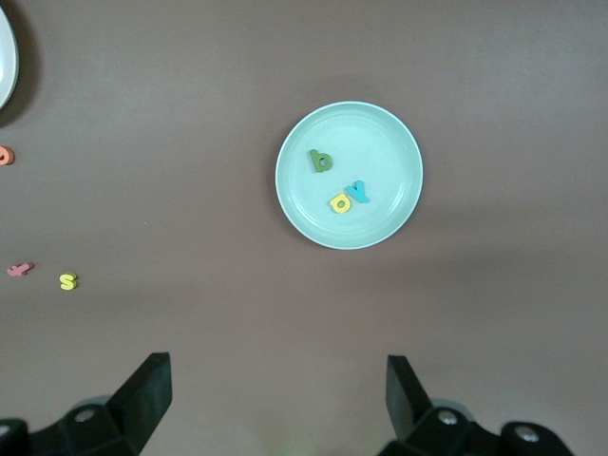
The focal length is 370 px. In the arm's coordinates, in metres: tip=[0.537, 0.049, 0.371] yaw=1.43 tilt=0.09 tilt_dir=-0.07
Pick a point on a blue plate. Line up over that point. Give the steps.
Blue plate: pixel (368, 144)
Where the gripper would land: (293, 219)
Gap right in the picture: about 0.103 m
Gap up in the picture: about 0.100 m
Picture right, in the arm's axes = (cos(yaw), sin(yaw)) = (cos(1.43), sin(1.43)) = (0.140, 0.990)
Picture up, in the arm's axes = (-sin(yaw), cos(yaw)) = (-0.990, 0.140)
Move = gap right * picture right + gap up * picture up = 0.103 * (0.140, 0.990) + 0.100 * (-0.990, 0.140) = (-0.085, 0.116) m
Target = tip + move = (0.537, 0.049) + (-0.085, 0.116) = (0.452, 0.165) m
Distance to move = sqrt((-0.085)^2 + 0.116^2) = 0.144 m
Lined up to begin with (within 0.02 m)? 0.144 >= 0.02, so no
